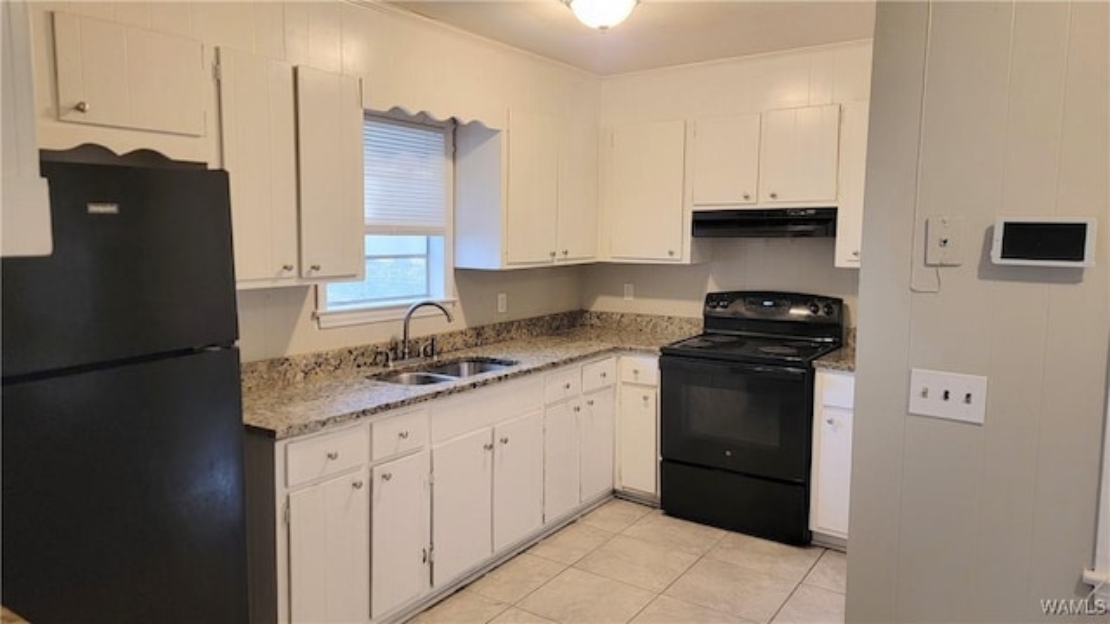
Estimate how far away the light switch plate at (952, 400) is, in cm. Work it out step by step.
Edge pixels: (908, 392), (986, 401)
True span ≈ 19.0 cm
Span in pixels = √((986 - 908)² + (401 - 392)²) = 79 px
Focal length ≈ 740 px
Depth = focal length · true span / span in pixels = 740 · 19.0 / 79 = 178.0 cm
